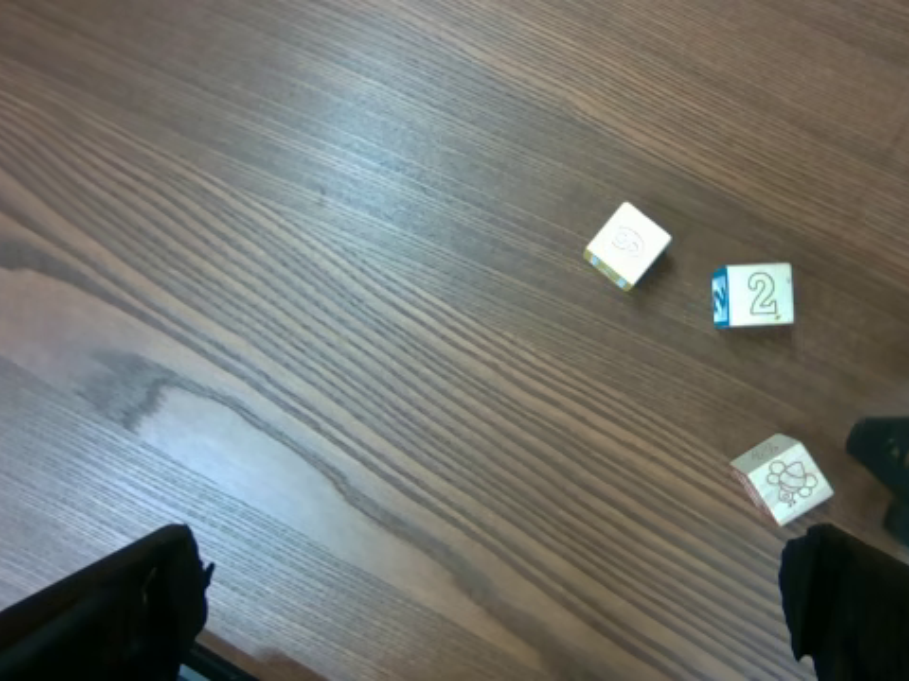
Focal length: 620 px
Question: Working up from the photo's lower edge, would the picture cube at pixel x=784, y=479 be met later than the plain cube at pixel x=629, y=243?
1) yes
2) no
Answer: 2) no

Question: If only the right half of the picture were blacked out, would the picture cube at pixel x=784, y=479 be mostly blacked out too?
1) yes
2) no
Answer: 1) yes

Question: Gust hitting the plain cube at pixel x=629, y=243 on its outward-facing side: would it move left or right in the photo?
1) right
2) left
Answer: 2) left

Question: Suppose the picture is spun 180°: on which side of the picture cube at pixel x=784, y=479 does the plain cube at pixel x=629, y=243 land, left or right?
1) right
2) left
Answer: 1) right

